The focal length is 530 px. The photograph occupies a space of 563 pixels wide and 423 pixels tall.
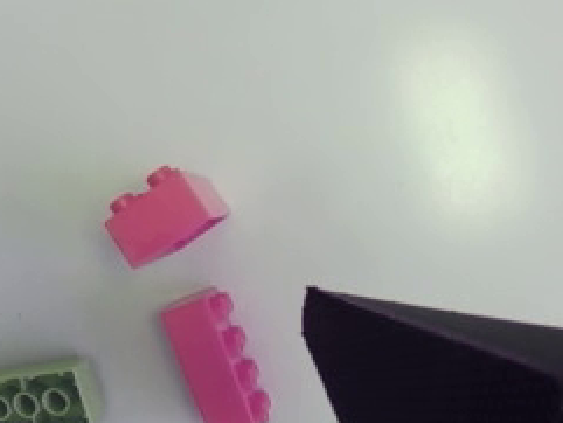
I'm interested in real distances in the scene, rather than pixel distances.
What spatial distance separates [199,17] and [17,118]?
101 mm

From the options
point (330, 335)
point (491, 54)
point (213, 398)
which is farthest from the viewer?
point (491, 54)

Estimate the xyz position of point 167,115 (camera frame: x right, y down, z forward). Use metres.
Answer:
(-0.050, -0.042, 0.229)

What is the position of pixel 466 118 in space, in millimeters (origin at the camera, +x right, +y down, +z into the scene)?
(85, -39, 228)

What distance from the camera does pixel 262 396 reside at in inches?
8.48

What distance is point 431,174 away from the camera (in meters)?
0.229

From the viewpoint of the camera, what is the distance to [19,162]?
0.757ft

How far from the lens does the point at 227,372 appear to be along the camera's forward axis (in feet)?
0.657

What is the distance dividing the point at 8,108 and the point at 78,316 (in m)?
0.107

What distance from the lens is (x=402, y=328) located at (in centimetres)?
8.5

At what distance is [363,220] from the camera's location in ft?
0.753

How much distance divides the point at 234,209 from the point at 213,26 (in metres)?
0.082

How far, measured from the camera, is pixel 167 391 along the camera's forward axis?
0.232m

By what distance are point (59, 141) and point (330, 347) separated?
17.5cm

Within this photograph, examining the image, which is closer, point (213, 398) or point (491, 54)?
point (213, 398)

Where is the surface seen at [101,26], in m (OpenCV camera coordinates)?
(-0.082, -0.087, 0.229)

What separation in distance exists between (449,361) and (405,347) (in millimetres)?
13

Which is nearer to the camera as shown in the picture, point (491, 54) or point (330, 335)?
point (330, 335)

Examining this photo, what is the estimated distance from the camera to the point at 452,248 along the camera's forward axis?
229mm

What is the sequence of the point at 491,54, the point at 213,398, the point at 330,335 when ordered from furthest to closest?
the point at 491,54 → the point at 213,398 → the point at 330,335

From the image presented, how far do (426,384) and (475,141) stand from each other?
0.173 metres

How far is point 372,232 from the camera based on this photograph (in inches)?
9.04
